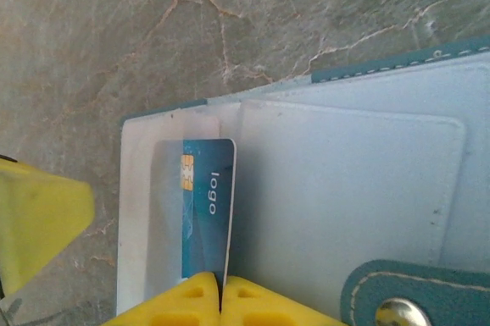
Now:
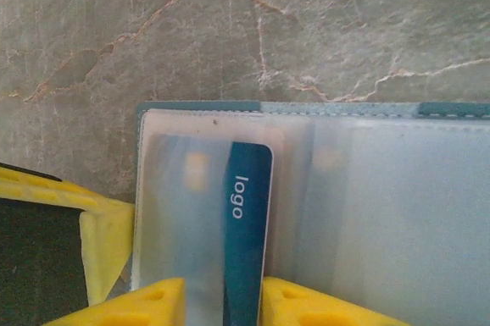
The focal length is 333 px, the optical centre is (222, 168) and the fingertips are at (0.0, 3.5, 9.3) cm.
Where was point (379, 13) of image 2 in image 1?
[308, 4]
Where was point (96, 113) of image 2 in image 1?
[104, 125]
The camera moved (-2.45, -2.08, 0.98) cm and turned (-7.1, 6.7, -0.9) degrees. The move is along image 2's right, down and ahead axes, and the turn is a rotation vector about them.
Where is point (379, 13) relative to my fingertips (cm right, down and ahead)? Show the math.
In image 1: (308, 4)
Lens distortion: small
Without the rotation = (308, 4) rotated by (7.1, -6.7, 0.9) degrees = (275, -45)
Disparity in x = 275 - 379 = -104 px
Pixels from centre = 275 - 222 = 53 px
Depth = (focal length * move right - pixels from centre * move ahead) / disparity = (333 * (-2.45) - 53 * 0.98) / (-104) = (-815.85 - 51.94) / (-104) = -867.79 / (-104) = 8.3 cm
Right of the camera = (x - centre x) * depth / focal length = (379 - 222) * 8.3 / 333 = 3.9 cm
Down from the camera = (y - centre y) * depth / focal length = (13 - 168) * 8.3 / 333 = -3.9 cm
Offset = (right, down, depth) - fingertips = (3.9, -3.9, 8.3) - (0.0, 3.5, 9.3) = (3.9, -7.4, -1.0) cm
Between the fingers? no
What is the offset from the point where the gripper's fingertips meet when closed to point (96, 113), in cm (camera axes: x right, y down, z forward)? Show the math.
In image 1: (104, 125)
Lens distortion: small
Without the rotation = (104, 125) rotated by (7.1, -6.7, 0.9) degrees = (55, 76)
Disparity in x = 55 - 96 = -41 px
Pixels from centre = 55 - 222 = -167 px
Depth = (focal length * move right - pixels from centre * move ahead) / disparity = (333 * (-2.45) - (-167) * 0.98) / (-41) = (-815.85 - (-163.66)) / (-41) = -652.19 / (-41) = 15.9 cm
Right of the camera = (x - centre x) * depth / focal length = (96 - 222) * 15.9 / 333 = -6.0 cm
Down from the camera = (y - centre y) * depth / focal length = (113 - 168) * 15.9 / 333 = -2.6 cm
Offset = (right, down, depth) - fingertips = (-6.0, -2.6, 15.9) - (0.0, 3.5, 9.3) = (-6.0, -6.1, 6.6) cm
Between the fingers? no
